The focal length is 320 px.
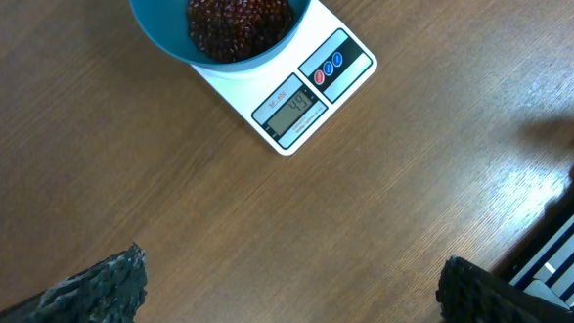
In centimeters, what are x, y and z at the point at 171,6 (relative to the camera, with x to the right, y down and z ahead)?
(-11.9, -16.0, 32.9)

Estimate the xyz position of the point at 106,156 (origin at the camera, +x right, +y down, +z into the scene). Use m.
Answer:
(-0.212, -0.006, 0.379)

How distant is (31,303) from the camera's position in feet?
0.214

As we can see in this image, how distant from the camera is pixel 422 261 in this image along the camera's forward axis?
348 mm

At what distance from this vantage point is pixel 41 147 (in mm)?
385

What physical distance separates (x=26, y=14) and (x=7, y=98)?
10.7cm

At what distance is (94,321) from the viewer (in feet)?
0.248

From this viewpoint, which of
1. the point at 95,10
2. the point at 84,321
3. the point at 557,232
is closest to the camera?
the point at 84,321

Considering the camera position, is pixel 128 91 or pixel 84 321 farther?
pixel 128 91

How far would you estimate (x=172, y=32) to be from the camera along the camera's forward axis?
1.059 feet

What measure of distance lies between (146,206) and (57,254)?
0.117 metres

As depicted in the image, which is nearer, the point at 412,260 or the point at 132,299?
the point at 132,299

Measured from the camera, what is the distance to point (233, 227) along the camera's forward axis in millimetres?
363

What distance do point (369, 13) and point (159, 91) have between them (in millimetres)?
266

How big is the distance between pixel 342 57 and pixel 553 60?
0.822ft

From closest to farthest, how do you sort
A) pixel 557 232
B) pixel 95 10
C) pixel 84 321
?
pixel 84 321, pixel 557 232, pixel 95 10

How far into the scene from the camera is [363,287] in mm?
350

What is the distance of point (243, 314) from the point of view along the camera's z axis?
355 mm

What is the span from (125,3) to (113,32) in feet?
0.130

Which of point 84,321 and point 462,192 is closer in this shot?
point 84,321

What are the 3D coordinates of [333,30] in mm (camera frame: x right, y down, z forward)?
(53, -146, 351)

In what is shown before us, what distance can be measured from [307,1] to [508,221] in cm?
31.9

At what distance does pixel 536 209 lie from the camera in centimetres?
34.5
